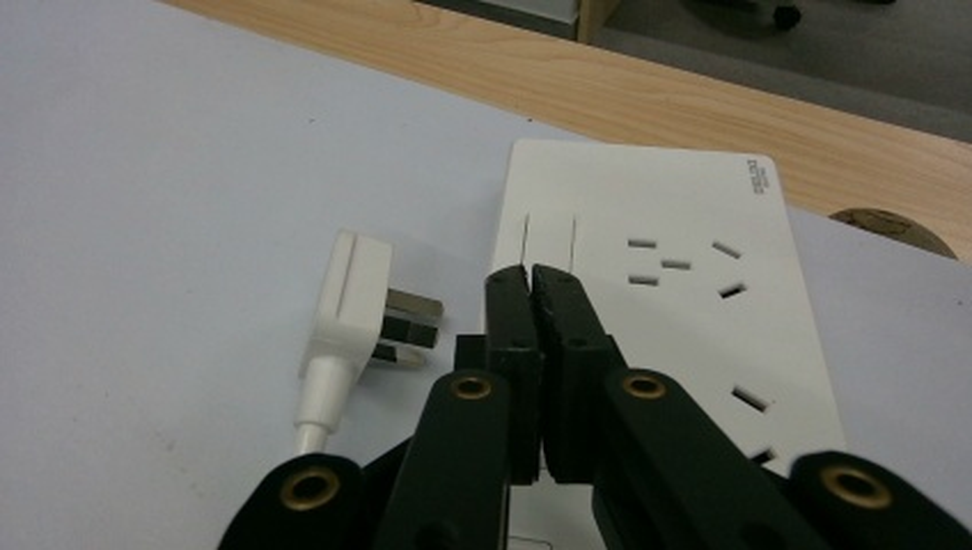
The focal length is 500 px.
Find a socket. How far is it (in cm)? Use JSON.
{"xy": [688, 310], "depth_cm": 12.9}
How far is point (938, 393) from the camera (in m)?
0.139
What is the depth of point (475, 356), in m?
0.085
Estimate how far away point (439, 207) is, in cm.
18.8
